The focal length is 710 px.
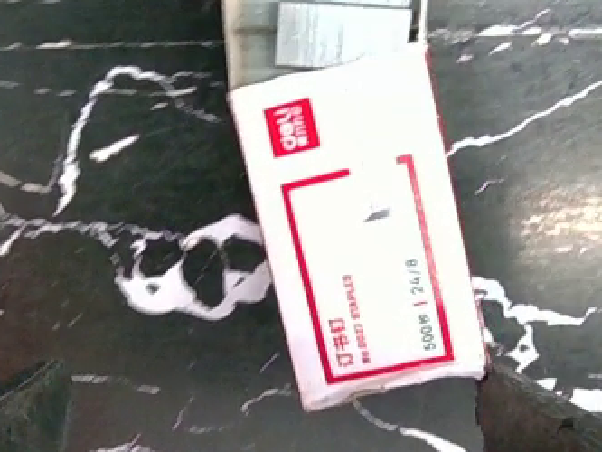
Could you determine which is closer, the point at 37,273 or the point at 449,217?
the point at 449,217

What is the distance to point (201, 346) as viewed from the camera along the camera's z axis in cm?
17.4

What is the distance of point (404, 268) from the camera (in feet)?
0.469

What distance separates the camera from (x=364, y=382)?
14.5 centimetres

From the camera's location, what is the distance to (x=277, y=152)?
5.66 inches

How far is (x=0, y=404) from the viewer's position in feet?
0.365

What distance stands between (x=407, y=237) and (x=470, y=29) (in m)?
0.044

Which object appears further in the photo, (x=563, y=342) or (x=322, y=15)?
(x=563, y=342)

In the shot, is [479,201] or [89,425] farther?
[89,425]

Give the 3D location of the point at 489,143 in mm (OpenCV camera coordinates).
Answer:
(40, -17, 154)

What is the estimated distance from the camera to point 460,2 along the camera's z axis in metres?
0.146

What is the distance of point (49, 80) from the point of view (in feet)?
0.510

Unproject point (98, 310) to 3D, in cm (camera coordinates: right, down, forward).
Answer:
(-5.0, 2.1, 17.2)

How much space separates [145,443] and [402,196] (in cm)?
9.9

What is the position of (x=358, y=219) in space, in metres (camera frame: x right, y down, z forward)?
(0.012, -0.001, 0.143)

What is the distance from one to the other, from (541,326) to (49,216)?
0.390 feet

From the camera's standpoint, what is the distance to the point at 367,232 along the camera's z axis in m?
0.143

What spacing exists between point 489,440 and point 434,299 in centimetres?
3.0

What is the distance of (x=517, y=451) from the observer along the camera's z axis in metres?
0.122

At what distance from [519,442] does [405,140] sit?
6.1 cm
